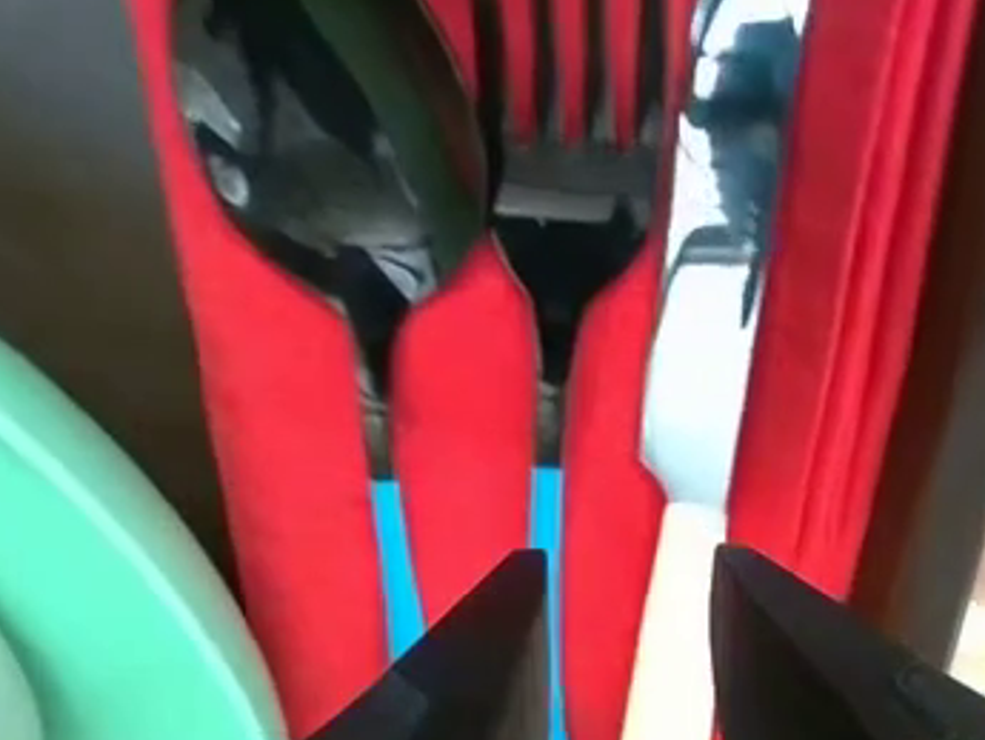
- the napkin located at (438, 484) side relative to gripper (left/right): left
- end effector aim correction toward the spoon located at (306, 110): left by 4.4 cm and up by 5.2 cm
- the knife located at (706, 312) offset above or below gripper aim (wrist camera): up by 2.2 cm
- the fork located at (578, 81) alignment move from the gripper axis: left by 0.6 cm and up by 5.6 cm
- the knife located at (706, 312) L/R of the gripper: right
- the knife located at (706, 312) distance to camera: 14.1 cm
